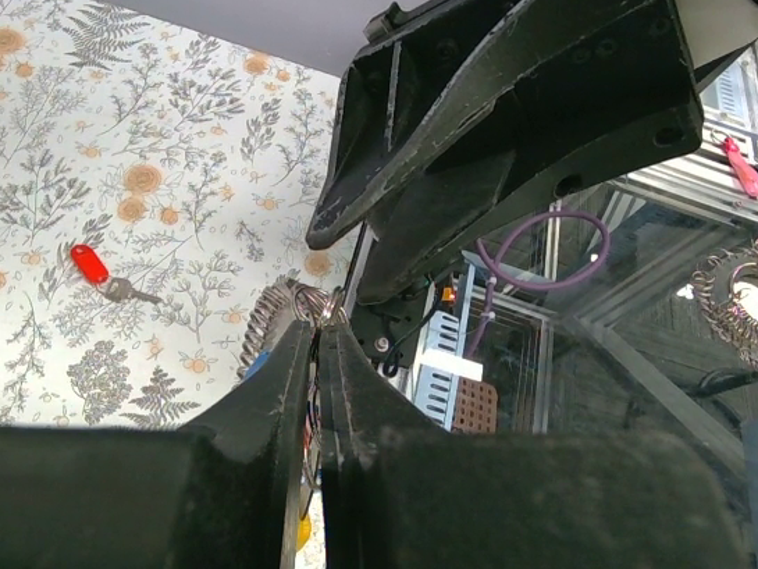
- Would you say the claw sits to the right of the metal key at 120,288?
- yes
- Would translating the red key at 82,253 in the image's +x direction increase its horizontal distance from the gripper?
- no
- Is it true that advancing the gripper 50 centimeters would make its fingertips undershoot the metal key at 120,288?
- no
